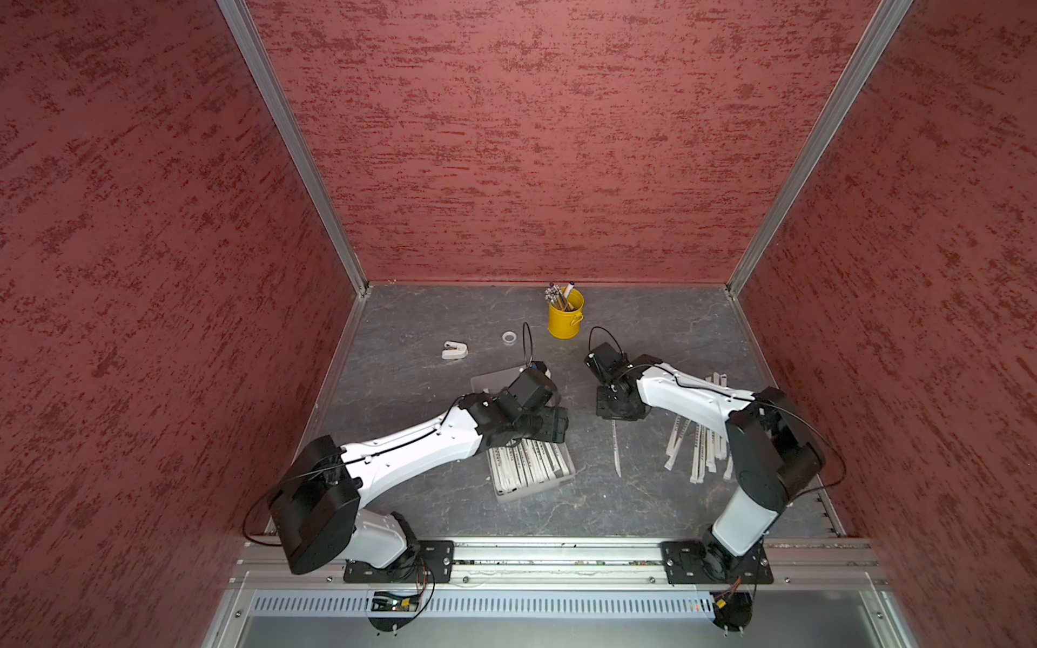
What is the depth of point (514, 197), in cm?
102.4
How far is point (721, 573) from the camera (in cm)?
67.2
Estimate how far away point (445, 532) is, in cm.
79.1
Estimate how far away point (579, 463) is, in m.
0.882
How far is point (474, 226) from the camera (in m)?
1.099
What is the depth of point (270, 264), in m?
0.837
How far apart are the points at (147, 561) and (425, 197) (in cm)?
86.6
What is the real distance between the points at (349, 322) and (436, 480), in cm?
60.1
